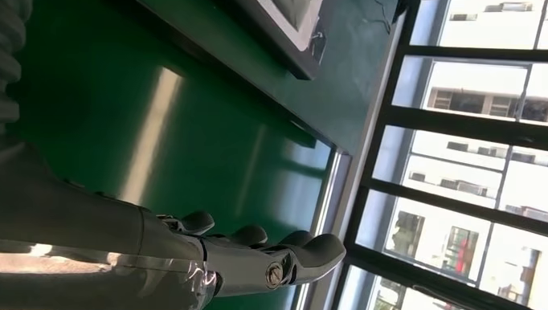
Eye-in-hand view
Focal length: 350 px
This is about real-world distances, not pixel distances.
What distance separates the spot at pixel (38, 32) from the spot at pixel (135, 195)? No need to be exact.
0.18 m
I want to know how far the spot at pixel (59, 163) is from the spot at pixel (181, 210). No need to be exact.
0.16 m
which of the spot at pixel (59, 163) and the spot at pixel (181, 210) does the camera see from farther away
the spot at pixel (181, 210)
distance from camera to the spot at pixel (135, 195)? No need to be exact.
0.35 m
Find the depth of the spot at pixel (38, 32). No need to be exact.
0.25 m
